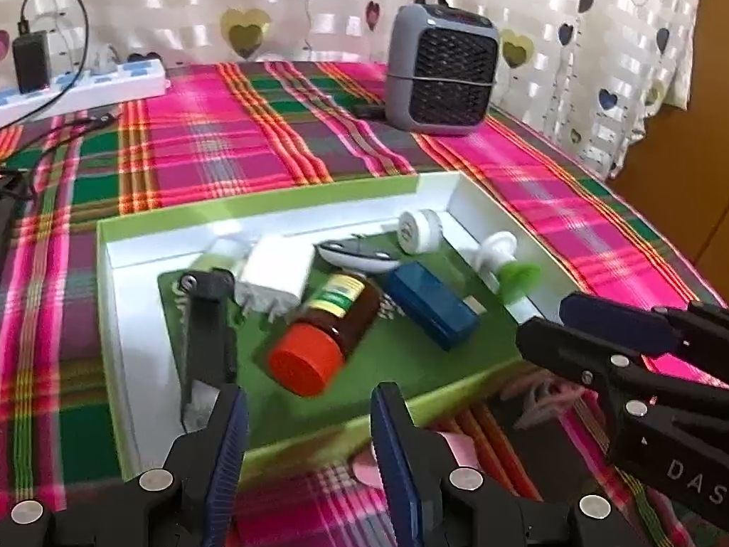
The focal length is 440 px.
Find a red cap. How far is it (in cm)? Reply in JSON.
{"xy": [304, 363], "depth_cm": 16.9}
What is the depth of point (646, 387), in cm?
10.0
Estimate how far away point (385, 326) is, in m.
0.223
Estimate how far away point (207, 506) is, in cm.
7.2
